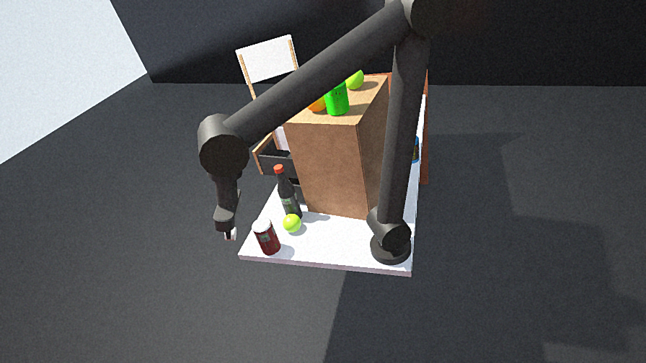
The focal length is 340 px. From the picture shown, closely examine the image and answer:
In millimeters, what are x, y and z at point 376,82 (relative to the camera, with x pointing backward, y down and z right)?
(-1141, -333, 181)

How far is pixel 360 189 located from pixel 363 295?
78.2 cm

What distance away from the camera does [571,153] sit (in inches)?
85.27

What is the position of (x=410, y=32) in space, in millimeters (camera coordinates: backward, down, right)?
(-664, -293, 171)

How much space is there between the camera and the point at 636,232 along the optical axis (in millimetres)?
1643

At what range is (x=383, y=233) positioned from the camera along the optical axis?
940mm

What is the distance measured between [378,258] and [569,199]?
1.48 meters

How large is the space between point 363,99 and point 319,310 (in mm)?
1067

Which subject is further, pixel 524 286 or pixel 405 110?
pixel 524 286

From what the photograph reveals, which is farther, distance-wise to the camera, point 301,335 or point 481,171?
point 481,171

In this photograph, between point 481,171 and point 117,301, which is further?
point 481,171

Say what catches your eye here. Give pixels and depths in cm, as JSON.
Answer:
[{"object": "bottle", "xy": [287, 193], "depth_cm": 116.2}, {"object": "can", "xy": [266, 236], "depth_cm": 108.0}, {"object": "jar", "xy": [337, 100], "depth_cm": 96.8}]

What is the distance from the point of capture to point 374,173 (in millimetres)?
1146

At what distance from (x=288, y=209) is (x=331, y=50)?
0.67m

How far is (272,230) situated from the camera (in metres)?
1.09

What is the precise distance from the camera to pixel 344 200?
1155 millimetres

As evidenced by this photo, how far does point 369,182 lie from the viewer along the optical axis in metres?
1.11

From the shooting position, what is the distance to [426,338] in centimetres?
144.2
